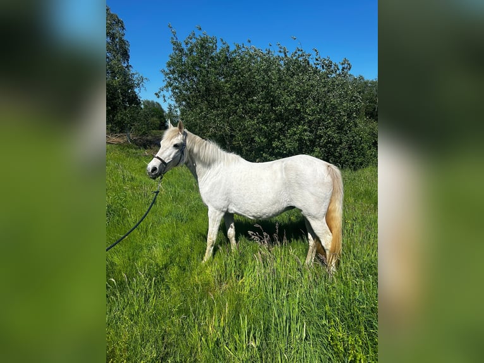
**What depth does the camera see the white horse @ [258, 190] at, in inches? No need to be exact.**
The camera is 120 inches from the white horse @ [258, 190].

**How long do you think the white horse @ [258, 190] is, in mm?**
It's about 2055 millimetres long.

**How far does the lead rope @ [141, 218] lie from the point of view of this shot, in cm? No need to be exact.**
Close to 314 centimetres.

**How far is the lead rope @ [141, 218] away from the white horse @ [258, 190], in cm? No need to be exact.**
Close to 128 centimetres.

